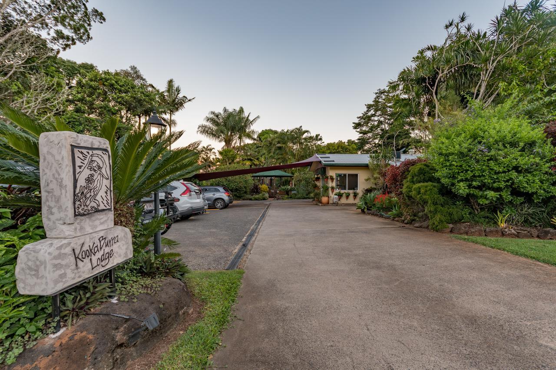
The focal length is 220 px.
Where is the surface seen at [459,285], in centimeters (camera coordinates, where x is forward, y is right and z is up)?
(322, 264, -147)

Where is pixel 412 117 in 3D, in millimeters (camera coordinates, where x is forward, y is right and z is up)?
(16578, 10057, 5086)

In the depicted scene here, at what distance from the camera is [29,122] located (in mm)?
2094

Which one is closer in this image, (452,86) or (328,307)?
(328,307)

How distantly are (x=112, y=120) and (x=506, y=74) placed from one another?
17215 mm

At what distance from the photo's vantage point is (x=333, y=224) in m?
8.23

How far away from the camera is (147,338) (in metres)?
2.00

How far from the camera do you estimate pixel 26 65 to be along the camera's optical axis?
279 inches

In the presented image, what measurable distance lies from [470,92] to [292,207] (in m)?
13.0

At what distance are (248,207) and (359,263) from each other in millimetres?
11801

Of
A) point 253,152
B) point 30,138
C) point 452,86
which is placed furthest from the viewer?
point 253,152

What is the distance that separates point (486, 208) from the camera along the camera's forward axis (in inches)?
256

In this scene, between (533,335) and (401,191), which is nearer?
(533,335)

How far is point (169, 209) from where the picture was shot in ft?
23.9

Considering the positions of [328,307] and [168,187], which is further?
[168,187]

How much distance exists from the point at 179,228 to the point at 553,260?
9.25 metres

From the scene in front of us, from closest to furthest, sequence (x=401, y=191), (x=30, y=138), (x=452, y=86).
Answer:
(x=30, y=138) → (x=401, y=191) → (x=452, y=86)

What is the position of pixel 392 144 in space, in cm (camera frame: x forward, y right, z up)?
(2775, 1438, 507)

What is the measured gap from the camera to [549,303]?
2.68 meters

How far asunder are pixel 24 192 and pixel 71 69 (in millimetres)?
17306

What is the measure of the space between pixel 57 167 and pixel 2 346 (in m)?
1.23

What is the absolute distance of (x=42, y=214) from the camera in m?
1.67

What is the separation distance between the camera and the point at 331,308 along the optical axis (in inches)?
106
